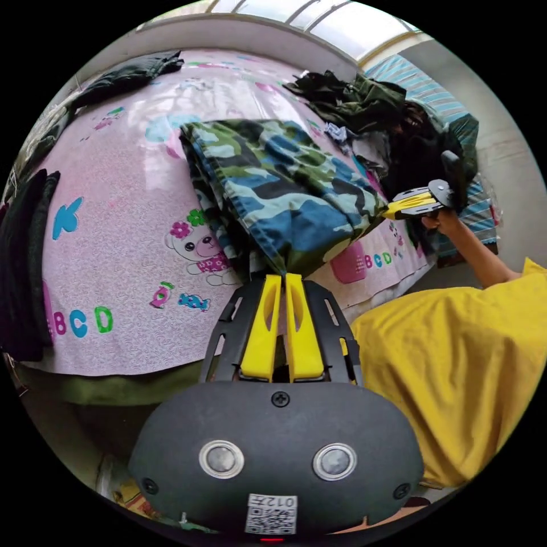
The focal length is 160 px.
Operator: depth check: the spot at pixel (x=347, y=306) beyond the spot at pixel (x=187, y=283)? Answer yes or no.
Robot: Yes.
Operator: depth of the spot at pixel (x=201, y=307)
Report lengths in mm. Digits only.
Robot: 254
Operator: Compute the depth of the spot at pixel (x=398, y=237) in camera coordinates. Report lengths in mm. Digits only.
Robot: 645
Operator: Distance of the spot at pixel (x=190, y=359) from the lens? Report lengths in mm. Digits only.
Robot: 227
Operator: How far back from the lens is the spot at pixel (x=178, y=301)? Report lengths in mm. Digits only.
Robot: 237
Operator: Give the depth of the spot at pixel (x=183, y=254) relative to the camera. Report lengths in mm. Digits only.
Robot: 253
